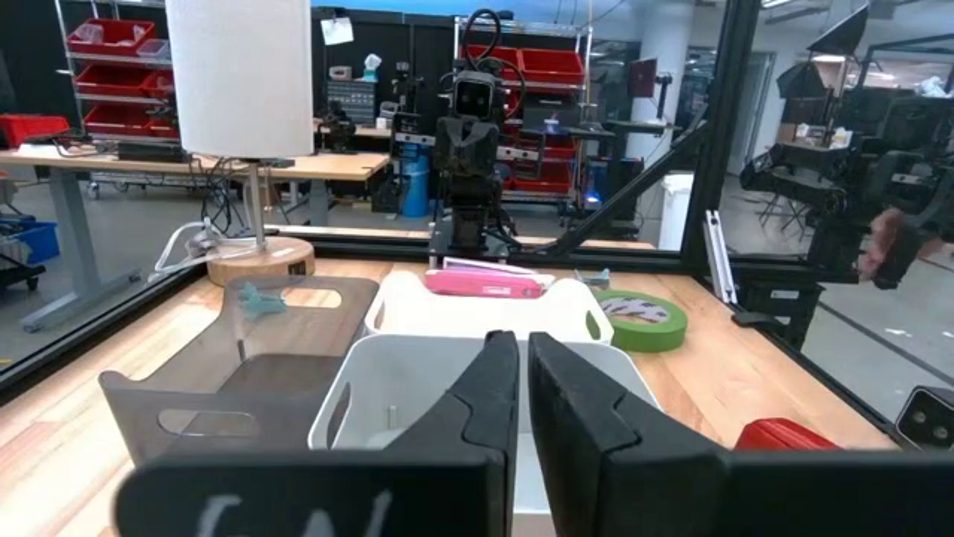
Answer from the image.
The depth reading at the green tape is 51.7 cm.
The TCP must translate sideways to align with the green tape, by 17.8 cm right.
